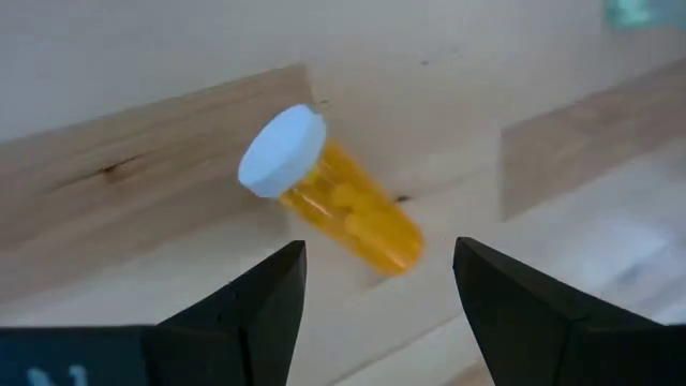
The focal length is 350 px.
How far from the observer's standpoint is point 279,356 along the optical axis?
0.08 m

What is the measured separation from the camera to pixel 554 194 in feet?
0.56

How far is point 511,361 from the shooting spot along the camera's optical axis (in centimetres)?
7.4

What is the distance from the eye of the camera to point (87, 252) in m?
0.09

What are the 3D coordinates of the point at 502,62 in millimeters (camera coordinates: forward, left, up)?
(129, -58, 50)

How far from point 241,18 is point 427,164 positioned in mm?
79

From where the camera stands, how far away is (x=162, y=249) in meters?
0.10

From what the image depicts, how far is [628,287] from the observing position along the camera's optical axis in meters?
0.25

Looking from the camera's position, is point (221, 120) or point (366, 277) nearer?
point (221, 120)

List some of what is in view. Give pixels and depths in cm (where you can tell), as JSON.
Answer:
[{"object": "orange bottle", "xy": [334, 207], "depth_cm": 10.0}, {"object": "white cap", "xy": [282, 150]}]

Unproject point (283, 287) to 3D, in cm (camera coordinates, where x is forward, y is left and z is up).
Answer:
(8.0, 1.5, -2.1)

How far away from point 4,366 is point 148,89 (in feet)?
0.22

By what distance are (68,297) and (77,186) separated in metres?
0.03

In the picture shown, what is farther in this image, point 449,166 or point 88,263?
point 449,166

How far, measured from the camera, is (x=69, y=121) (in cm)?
8.1

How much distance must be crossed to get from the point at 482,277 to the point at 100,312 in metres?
0.11

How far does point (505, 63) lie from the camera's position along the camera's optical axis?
130 millimetres

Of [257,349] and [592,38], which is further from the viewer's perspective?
[592,38]
